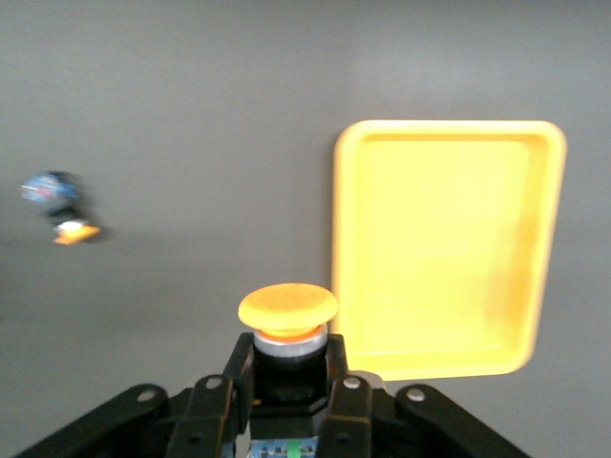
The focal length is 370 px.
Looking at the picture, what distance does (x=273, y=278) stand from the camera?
1.545ft

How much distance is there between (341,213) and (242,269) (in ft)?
0.48

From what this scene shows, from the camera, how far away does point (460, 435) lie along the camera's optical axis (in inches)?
3.57

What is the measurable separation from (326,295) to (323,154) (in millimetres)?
312

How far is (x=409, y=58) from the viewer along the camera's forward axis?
0.41 meters

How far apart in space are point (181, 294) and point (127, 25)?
312 millimetres

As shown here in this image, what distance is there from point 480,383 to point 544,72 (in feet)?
1.38

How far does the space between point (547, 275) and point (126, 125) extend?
563 mm

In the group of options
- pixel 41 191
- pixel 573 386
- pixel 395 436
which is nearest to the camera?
pixel 395 436

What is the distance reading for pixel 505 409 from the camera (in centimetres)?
54.9

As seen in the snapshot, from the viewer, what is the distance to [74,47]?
39.0cm

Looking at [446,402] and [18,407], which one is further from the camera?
[18,407]

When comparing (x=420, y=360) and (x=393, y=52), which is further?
(x=420, y=360)

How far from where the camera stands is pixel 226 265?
463 millimetres

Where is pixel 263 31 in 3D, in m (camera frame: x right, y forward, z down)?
(-0.049, 0.398, -0.215)

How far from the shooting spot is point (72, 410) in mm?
501

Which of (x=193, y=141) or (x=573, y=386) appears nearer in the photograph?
(x=193, y=141)

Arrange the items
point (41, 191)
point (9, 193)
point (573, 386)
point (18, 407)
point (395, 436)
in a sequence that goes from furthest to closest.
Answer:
point (573, 386), point (18, 407), point (9, 193), point (41, 191), point (395, 436)

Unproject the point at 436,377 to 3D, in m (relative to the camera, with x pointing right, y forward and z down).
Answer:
(0.174, 0.496, 0.199)

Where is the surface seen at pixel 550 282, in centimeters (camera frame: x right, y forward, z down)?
(32.9, 49.8, 7.1)

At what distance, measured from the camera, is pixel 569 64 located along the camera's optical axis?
1.397ft

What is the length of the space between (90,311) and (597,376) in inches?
28.33

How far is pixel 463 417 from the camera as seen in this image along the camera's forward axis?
0.10 meters
